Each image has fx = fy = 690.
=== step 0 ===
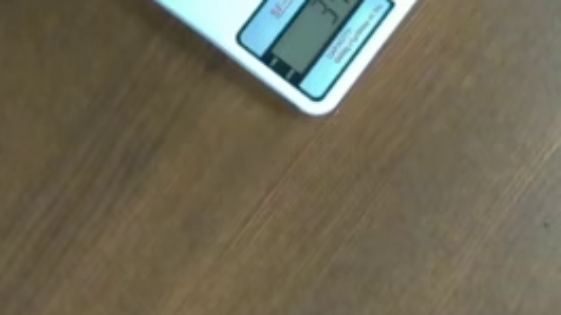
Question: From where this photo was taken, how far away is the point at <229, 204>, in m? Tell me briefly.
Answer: The distance between the lens and the point at <229, 204> is 0.363 m.

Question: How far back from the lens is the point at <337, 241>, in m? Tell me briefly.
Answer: The camera is separated from the point at <337, 241> by 0.358 m.

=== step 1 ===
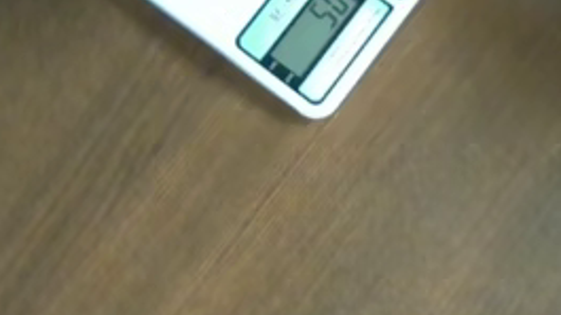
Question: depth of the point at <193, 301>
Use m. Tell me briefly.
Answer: The point at <193, 301> has a depth from the camera of 0.359 m.

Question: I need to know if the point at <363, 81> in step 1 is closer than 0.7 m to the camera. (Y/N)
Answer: Y.

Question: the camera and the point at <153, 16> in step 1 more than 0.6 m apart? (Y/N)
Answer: N.

